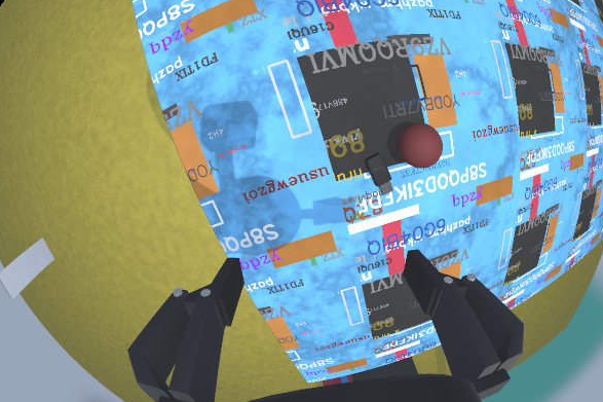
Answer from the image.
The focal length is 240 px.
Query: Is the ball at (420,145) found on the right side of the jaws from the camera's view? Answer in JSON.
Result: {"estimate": true}
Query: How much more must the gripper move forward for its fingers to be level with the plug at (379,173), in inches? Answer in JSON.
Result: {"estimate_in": 4.4}
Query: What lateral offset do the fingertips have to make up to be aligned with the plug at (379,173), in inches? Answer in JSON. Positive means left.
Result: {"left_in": -2.5}
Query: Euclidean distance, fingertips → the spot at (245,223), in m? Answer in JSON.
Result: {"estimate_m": 0.141}
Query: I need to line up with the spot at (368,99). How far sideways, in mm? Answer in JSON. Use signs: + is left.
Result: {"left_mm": -50}
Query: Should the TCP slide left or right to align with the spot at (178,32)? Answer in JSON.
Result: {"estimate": "left"}
